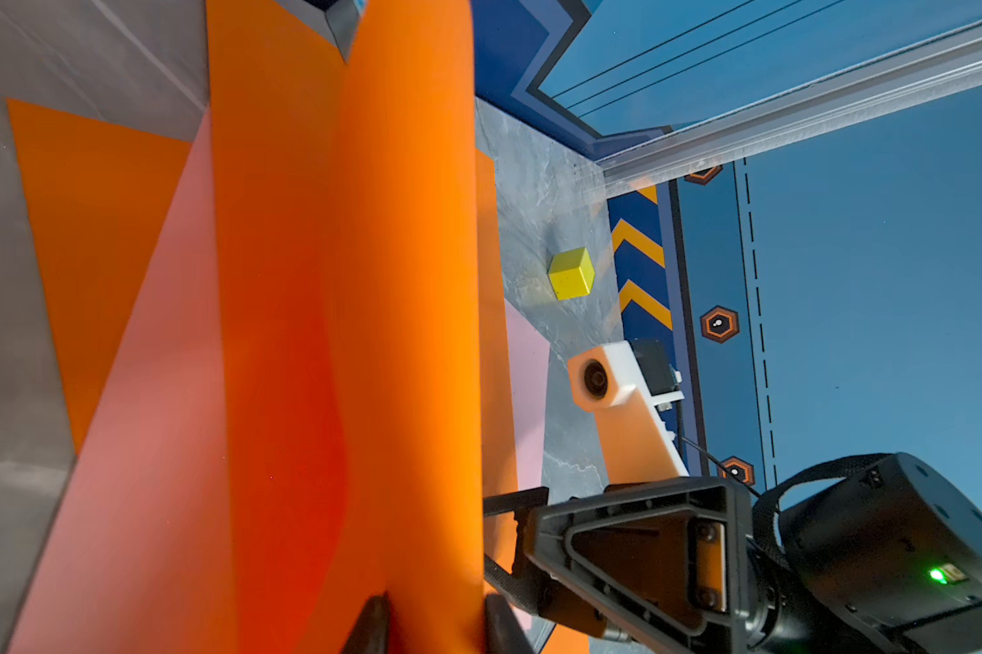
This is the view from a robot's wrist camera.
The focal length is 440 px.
Operator: How much should the claw move across and up or down to aim at the orange sheet located at (102, 171)? Reply in plain English.
Robot: It needs 0.098m to the left and 0.079m up.
Operator: fingertips to the small yellow cube under 0.2m? Answer yes or no.
Robot: No
Operator: Along the approach vector, what's the offset from the TCP to the orange sheet located at (102, 171)? Reply in plain English.
Robot: Roughly 0.076m ahead of the tips.
